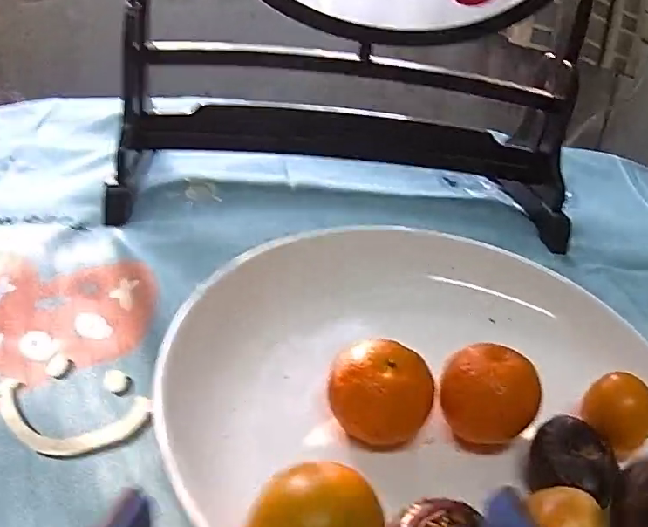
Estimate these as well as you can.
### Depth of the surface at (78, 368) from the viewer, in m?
From the lens, the surface at (78, 368) is about 0.23 m away.

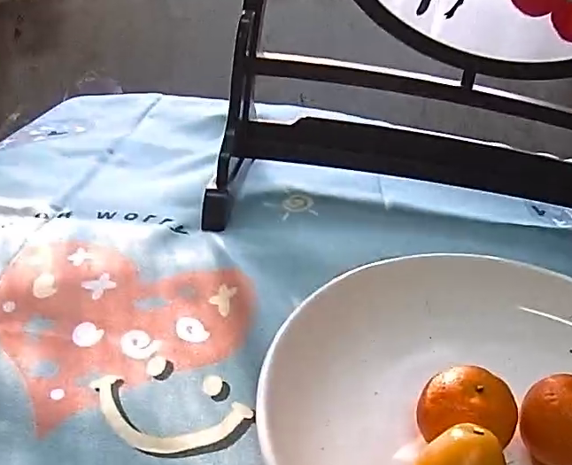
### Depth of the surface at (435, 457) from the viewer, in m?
From the lens, the surface at (435, 457) is about 0.18 m away.

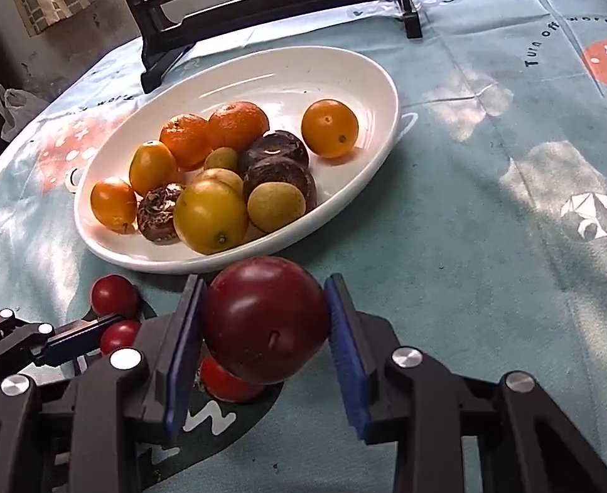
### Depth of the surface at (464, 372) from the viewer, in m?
From the lens, the surface at (464, 372) is about 0.15 m away.

